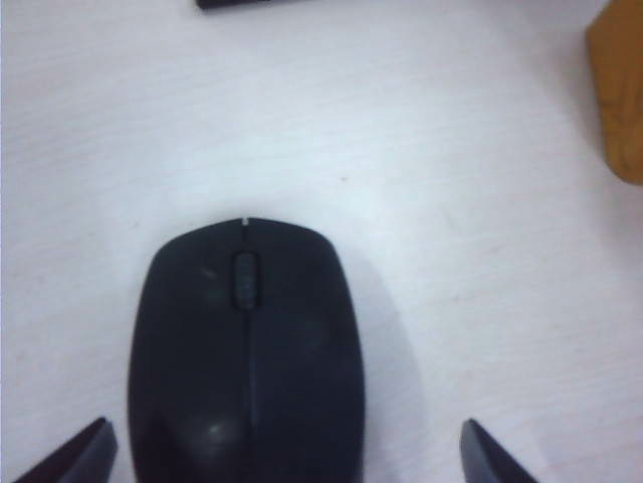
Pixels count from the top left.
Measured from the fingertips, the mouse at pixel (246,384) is 2 cm away.
